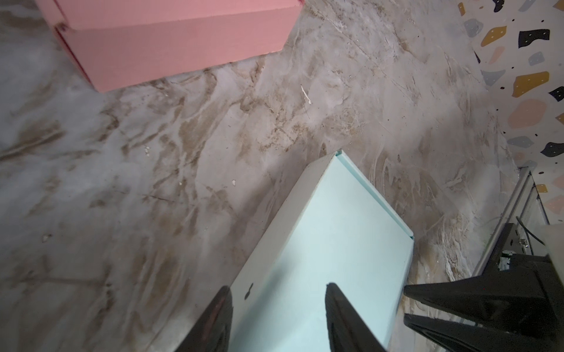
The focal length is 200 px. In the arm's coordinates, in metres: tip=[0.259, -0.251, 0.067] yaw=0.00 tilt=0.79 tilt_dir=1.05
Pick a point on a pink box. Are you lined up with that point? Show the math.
Pink box: pixel (130, 42)
Spot straight below the gripper: (263, 290)
Error right in the picture ~ -0.074 m
Error up in the picture ~ 0.121 m
Picture right, in the arm's axes = (cos(yaw), sin(yaw)) = (cos(0.00), sin(0.00)) = (1.000, 0.000)
Picture up, in the arm's axes = (-sin(yaw), cos(yaw)) = (0.000, 1.000)
Move = error right * picture right + error up * picture up = -0.074 * (1.000, 0.000) + 0.121 * (0.000, 1.000) = (-0.074, 0.121) m
Target = tip + move = (0.259, -0.251) + (-0.074, 0.121) = (0.185, -0.130) m
Distance to move = sqrt((-0.074)**2 + 0.121**2) = 0.142 m
Lined up (within 0.02 m)? 0.142 >= 0.02, so no
